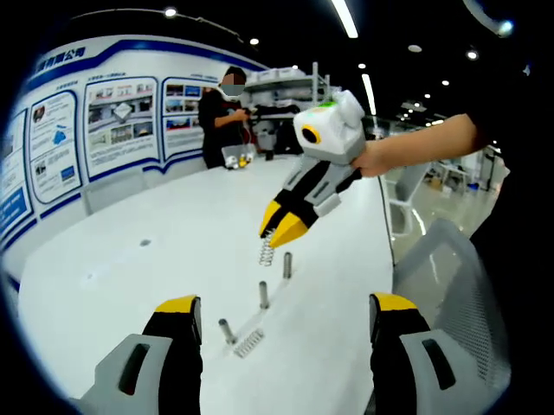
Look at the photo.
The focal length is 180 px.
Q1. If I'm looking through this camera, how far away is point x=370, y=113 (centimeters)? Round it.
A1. 442 centimeters

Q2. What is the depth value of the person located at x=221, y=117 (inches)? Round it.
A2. 54 inches

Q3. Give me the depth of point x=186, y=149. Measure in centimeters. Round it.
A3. 215 centimeters

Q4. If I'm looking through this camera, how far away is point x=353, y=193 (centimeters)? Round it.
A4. 82 centimeters

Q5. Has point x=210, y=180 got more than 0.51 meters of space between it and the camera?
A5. yes

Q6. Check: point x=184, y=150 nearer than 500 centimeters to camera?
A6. yes

